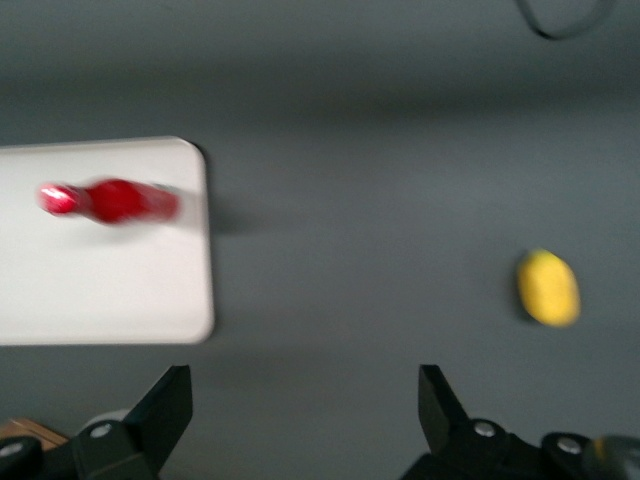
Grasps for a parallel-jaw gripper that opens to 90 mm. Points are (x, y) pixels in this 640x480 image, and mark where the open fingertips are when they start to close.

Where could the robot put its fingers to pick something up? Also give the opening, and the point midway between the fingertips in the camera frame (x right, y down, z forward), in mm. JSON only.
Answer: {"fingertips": [[524, 319], [558, 253]], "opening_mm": 89, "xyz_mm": [263, 56, 465]}

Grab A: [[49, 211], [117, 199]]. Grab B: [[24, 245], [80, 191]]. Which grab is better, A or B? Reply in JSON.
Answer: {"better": "A", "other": "finger_hits_object"}

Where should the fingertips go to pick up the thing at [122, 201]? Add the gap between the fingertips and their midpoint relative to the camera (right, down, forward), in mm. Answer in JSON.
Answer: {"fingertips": [[91, 229], [93, 175]], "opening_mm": 47, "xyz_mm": [-196, -32, 323]}

